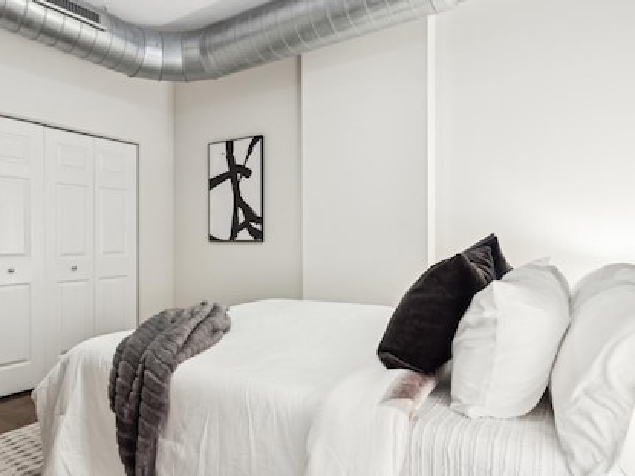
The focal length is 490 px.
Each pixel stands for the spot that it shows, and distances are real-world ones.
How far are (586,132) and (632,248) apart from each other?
68 centimetres

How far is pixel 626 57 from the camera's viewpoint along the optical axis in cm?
290

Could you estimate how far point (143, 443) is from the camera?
154cm

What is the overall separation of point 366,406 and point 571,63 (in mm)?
2581

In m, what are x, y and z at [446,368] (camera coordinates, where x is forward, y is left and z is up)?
(1.65, -0.40, -0.42)

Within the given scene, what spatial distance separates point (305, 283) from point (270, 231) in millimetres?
582

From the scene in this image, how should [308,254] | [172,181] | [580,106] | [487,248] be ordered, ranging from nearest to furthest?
[487,248], [580,106], [308,254], [172,181]

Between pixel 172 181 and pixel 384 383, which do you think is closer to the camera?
pixel 384 383

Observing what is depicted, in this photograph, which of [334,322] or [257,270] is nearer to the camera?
[334,322]

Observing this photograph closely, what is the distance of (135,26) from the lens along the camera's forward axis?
3.49 m

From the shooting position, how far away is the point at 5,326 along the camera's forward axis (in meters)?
3.18

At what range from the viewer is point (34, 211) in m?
3.34

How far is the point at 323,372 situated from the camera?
5.27 ft

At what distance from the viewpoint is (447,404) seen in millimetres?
1428

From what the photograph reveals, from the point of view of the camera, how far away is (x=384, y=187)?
11.2ft

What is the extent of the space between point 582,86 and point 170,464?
290 centimetres

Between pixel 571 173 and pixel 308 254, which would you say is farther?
pixel 308 254

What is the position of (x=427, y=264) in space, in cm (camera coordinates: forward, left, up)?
(327, -69, -17)

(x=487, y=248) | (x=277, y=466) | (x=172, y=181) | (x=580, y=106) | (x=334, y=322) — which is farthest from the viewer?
(x=172, y=181)

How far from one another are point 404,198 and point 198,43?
1.92m

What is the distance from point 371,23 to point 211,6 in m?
1.29

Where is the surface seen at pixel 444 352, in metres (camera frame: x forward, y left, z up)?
(1.52, -0.37, -0.34)

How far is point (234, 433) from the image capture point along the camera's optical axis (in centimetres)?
144
